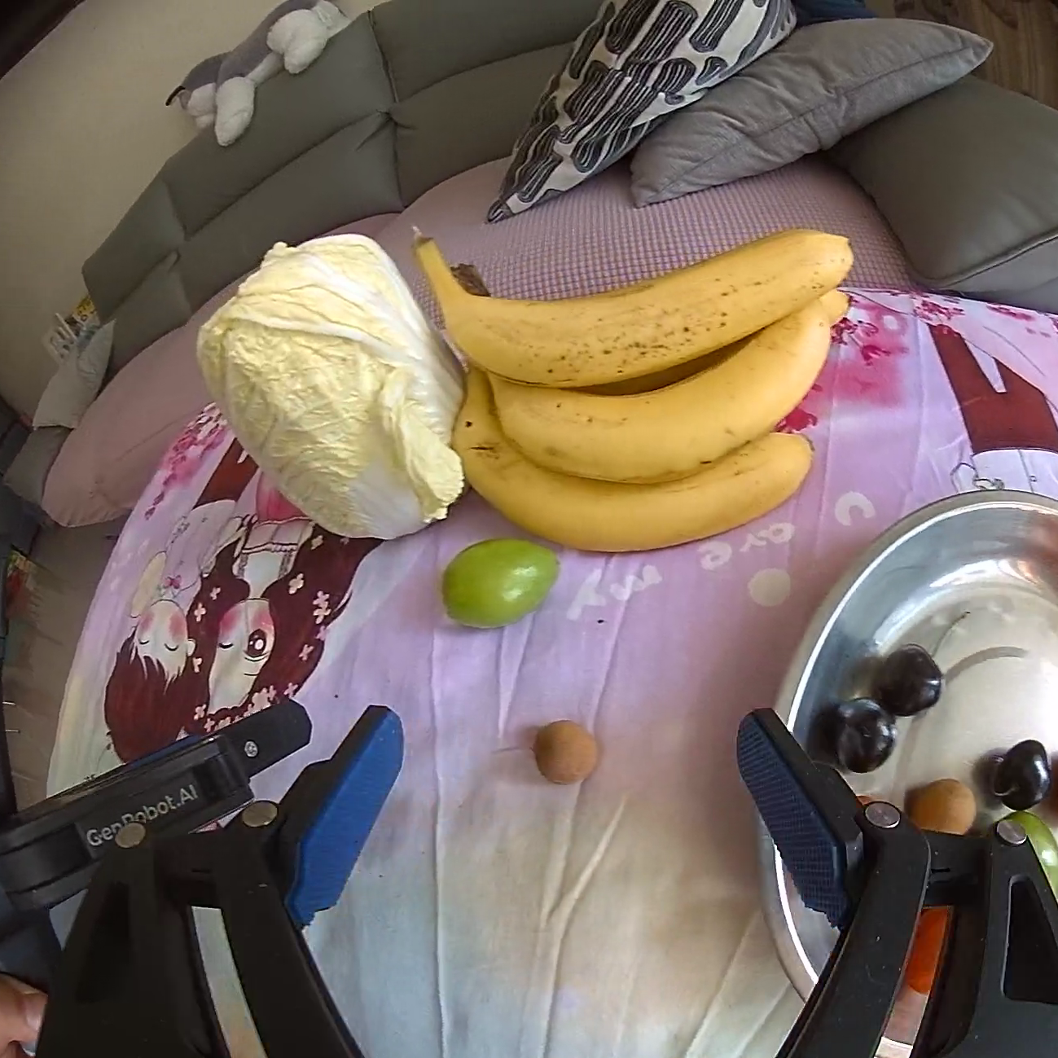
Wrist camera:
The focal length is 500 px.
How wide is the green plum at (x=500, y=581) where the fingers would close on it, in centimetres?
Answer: About 5.1 cm
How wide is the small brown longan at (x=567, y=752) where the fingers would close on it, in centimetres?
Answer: About 2.6 cm
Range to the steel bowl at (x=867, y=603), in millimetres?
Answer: About 166 mm
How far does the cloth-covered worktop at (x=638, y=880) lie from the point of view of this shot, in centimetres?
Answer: About 16.7 cm
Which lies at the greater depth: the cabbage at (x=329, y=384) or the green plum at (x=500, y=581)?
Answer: The green plum
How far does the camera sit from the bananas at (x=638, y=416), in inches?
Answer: About 7.6 in
